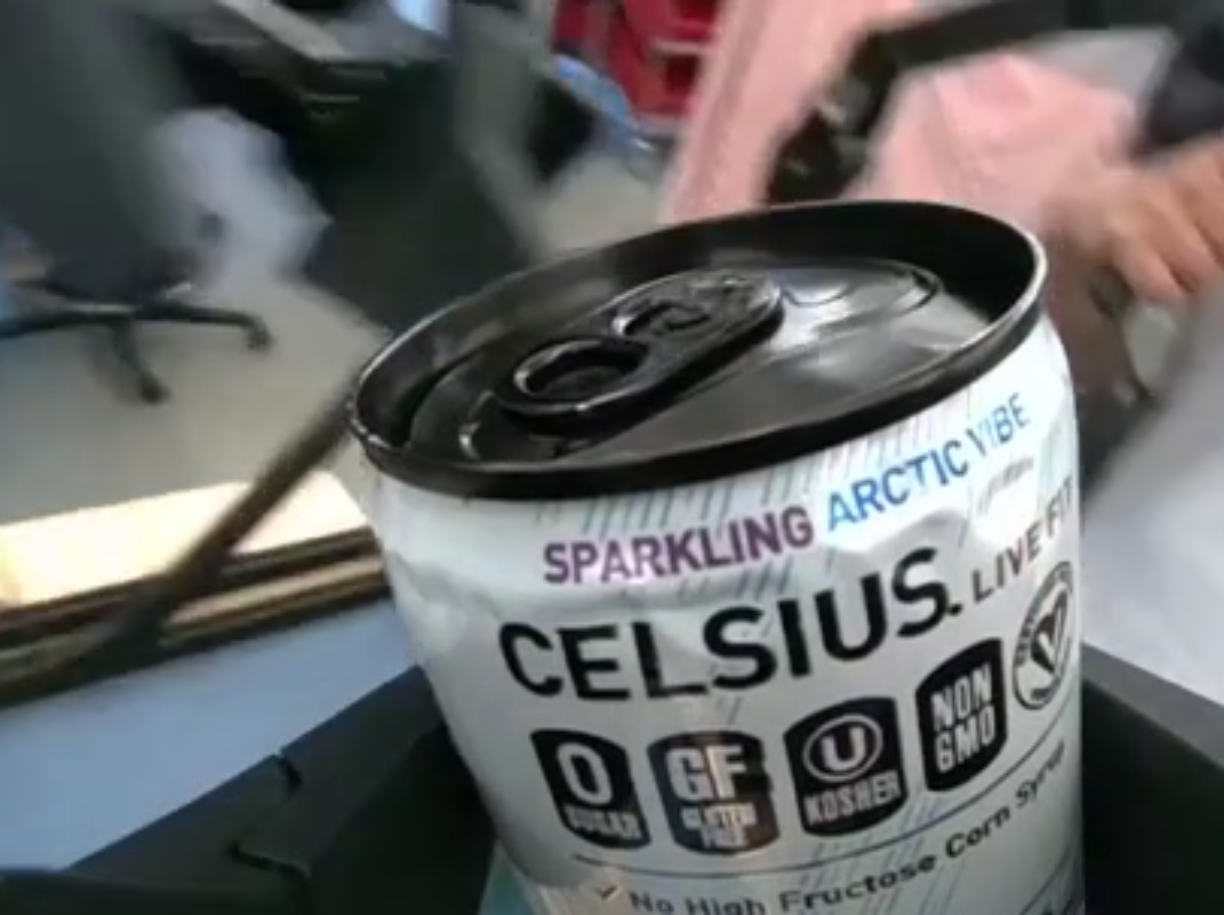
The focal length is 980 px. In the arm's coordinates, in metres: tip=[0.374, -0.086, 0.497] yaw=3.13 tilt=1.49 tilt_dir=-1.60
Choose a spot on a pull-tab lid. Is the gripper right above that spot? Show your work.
Pull-tab lid: pixel (717, 345)
Spot straight below the gripper: (774, 681)
Gap right in the image ≈ -0.016 m
Gap up in the image ≈ -0.012 m (measured parallel to the ground, though from here the point appears above the landing spot)
Image right, in the arm's axes = (cos(yaw), sin(yaw)) = (cos(3.13), sin(3.13)) = (-1.000, 0.012)
Image up, in the arm's axes = (-sin(yaw), cos(yaw)) = (-0.012, -1.000)
Move = gap right × image right + gap up × image up = -0.016 × (-1.000, 0.012) + (-0.012) × (-0.012, -1.000) = (0.016, 0.012) m
New position = tip + move = (0.374, -0.086) + (0.016, 0.012) = (0.390, -0.074) m
Distance to move = √(0.016² + 0.012²) = 0.02000 m
Lined up (within 0.02 m)? 0.02000 ≥ 0.02, so no
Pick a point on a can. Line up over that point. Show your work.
Can: pixel (738, 490)
Spot straight below the gripper: (774, 681)
Gap right in the image ≈ -0.015 m
Gap up in the image ≈ -0.033 m (measured parallel to the ground, though from here the point appears above the landing spot)
Image right, in the arm's axes = (cos(yaw), sin(yaw)) = (cos(3.13), sin(3.13)) = (-1.000, 0.012)
Image up, in the arm's axes = (-sin(yaw), cos(yaw)) = (-0.012, -1.000)
Move = gap right × image right + gap up × image up = -0.015 × (-1.000, 0.012) + (-0.033) × (-0.012, -1.000) = (0.015, 0.033) m
New position = tip + move = (0.374, -0.086) + (0.015, 0.033) = (0.389, -0.053) m
Distance to move = √(0.015² + 0.033²) = 0.036 m
Lined up to begin with (within 0.02 m)? 0.036 ≥ 0.02, so no
